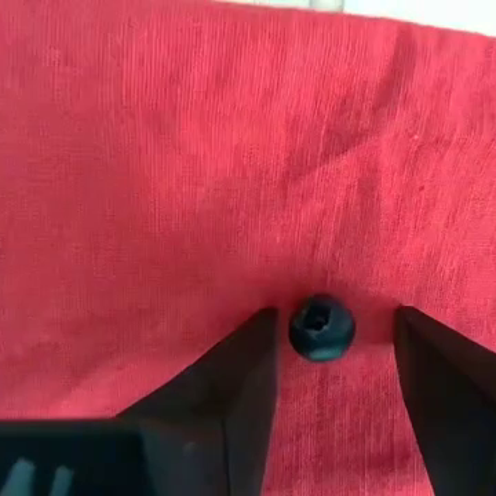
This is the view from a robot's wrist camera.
**Question:** How much distance separates the camera from the red cloth? I need it in cm.
**Answer:** From the lens, the red cloth is about 9 centimetres away.

**Question:** How much distance separates the camera from the small dark knob? I need it in cm.
**Answer:** From the lens, the small dark knob is about 10 centimetres away.

